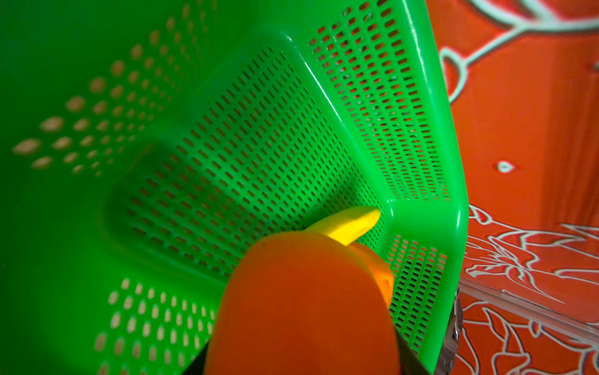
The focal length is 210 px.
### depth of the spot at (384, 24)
approximately 5.7 in

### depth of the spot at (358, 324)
approximately 2.8 in

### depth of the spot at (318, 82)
approximately 8.1 in

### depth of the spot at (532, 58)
approximately 6.3 in

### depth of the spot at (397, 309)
approximately 10.7 in

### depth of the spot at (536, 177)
approximately 9.6 in

